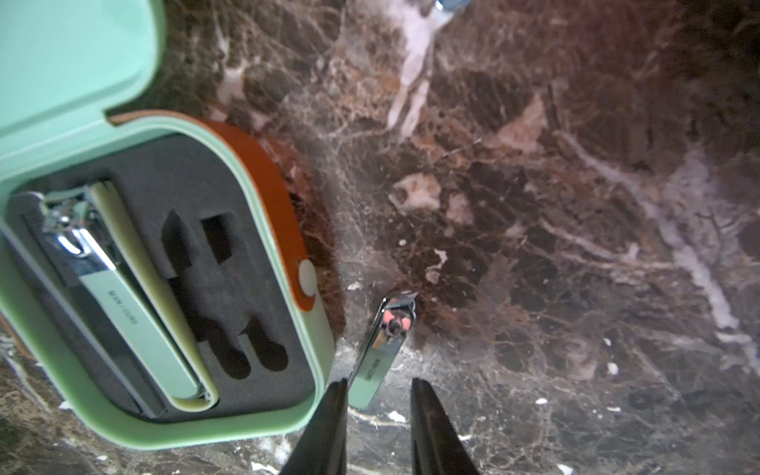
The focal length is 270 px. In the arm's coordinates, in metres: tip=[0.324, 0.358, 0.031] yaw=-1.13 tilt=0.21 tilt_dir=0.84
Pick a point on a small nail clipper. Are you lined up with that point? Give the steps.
Small nail clipper: pixel (382, 350)
Spot straight below the gripper: (380, 376)
Error right in the image ≈ 0.001 m
Error up in the image ≈ 0.012 m
Image right, in the arm's axes = (cos(yaw), sin(yaw)) = (cos(-1.13), sin(-1.13)) = (0.427, -0.904)
Image up, in the arm's axes = (-sin(yaw), cos(yaw)) = (0.904, 0.427)
Move = error right × image right + error up × image up = 0.001 × (0.427, -0.904) + 0.012 × (0.904, 0.427) = (0.011, 0.004) m
New position = tip + move = (0.324, 0.358) + (0.011, 0.004) = (0.335, 0.362) m
Distance to move = √(0.011² + 0.004²) = 0.012 m
Lined up (within 0.02 m)? 0.012 < 0.02, so yes
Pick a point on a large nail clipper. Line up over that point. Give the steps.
Large nail clipper: pixel (136, 325)
Spot straight below the gripper: (380, 376)
Error right in the image ≈ -0.086 m
Error up in the image ≈ 0.023 m
Image right, in the arm's axes = (cos(yaw), sin(yaw)) = (cos(-1.13), sin(-1.13)) = (0.427, -0.904)
Image up, in the arm's axes = (-sin(yaw), cos(yaw)) = (0.904, 0.427)
Move = error right × image right + error up × image up = -0.086 × (0.427, -0.904) + 0.023 × (0.904, 0.427) = (-0.016, 0.088) m
New position = tip + move = (0.324, 0.358) + (-0.016, 0.088) = (0.308, 0.446) m
Distance to move = √((-0.016)² + 0.088²) = 0.089 m
Lined up to begin with (within 0.02 m)? 0.089 ≥ 0.02, so no
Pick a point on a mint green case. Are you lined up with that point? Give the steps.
Mint green case: pixel (206, 431)
Spot straight below the gripper: (380, 376)
Error right in the image ≈ -0.072 m
Error up in the image ≈ -0.027 m
Image right, in the arm's axes = (cos(yaw), sin(yaw)) = (cos(-1.13), sin(-1.13)) = (0.427, -0.904)
Image up, in the arm's axes = (-sin(yaw), cos(yaw)) = (0.904, 0.427)
Move = error right × image right + error up × image up = -0.072 × (0.427, -0.904) + (-0.027) × (0.904, 0.427) = (-0.055, 0.054) m
New position = tip + move = (0.324, 0.358) + (-0.055, 0.054) = (0.269, 0.412) m
Distance to move = √((-0.055)² + 0.054²) = 0.077 m
Lined up (within 0.02 m)? 0.077 ≥ 0.02, so no
